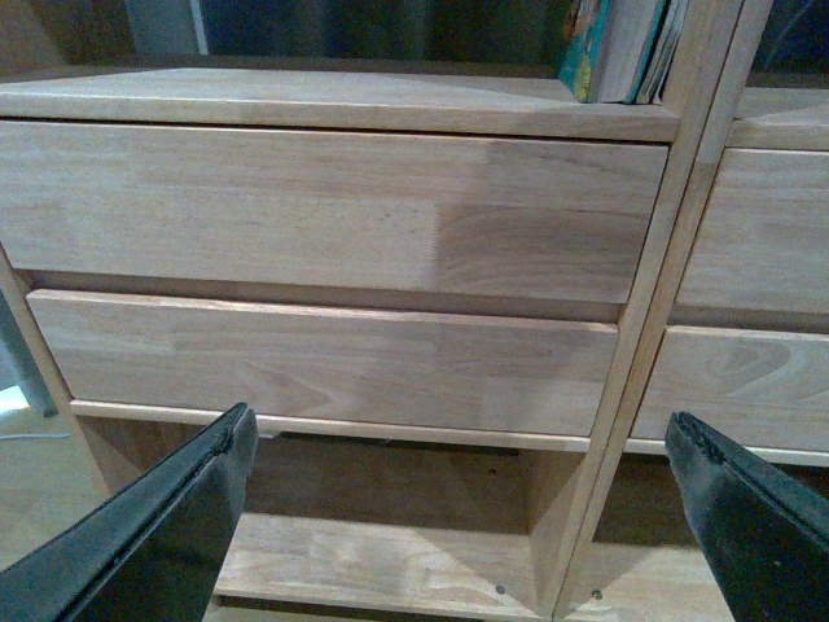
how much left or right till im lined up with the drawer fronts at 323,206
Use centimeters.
7.9 centimeters left
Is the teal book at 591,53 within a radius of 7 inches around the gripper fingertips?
No
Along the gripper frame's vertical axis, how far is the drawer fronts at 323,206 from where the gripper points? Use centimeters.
5.7 centimeters down
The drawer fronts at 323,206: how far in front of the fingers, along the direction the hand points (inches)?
12.4 inches
